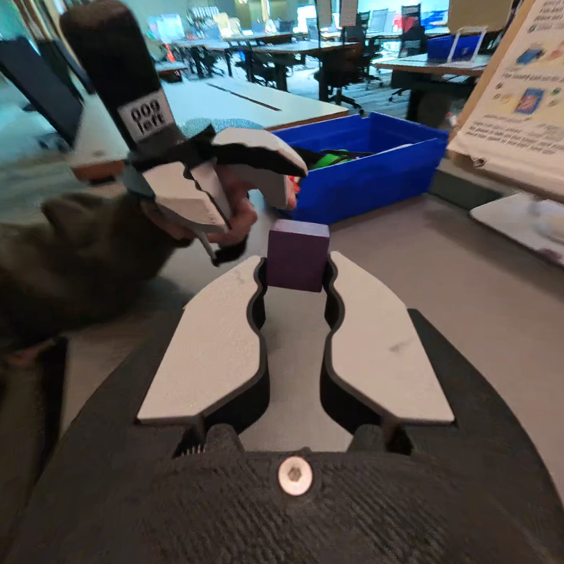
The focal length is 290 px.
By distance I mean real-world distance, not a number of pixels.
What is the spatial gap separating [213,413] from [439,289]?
0.348 metres

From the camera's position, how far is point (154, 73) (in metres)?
0.213

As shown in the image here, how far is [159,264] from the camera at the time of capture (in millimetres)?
341

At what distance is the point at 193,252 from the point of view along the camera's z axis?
17.52 inches

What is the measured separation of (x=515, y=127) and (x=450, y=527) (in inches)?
17.58

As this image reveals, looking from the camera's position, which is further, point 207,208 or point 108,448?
point 207,208

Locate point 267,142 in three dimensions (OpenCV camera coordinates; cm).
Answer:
(-0.9, -9.0, 18.3)

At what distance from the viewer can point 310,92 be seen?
4.502 metres

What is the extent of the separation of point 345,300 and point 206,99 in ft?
4.369

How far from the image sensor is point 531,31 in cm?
32.0

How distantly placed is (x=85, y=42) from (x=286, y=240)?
187 mm

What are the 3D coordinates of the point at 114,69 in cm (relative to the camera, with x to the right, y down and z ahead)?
(-11.2, -14.4, 19.5)

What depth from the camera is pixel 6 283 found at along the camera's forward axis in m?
0.308

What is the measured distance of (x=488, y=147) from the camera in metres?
0.350

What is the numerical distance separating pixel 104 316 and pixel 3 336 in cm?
9.6

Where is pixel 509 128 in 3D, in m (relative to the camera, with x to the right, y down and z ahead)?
(0.280, -0.190, 0.335)

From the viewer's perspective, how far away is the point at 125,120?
0.222 meters

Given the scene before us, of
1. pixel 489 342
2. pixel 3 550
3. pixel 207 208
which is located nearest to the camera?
pixel 207 208

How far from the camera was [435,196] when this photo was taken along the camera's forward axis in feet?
1.686

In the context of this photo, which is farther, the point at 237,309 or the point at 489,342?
the point at 489,342

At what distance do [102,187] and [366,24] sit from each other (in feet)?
13.586

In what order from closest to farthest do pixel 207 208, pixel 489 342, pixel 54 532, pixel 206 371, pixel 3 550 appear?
1. pixel 54 532
2. pixel 206 371
3. pixel 207 208
4. pixel 3 550
5. pixel 489 342

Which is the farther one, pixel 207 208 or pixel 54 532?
pixel 207 208
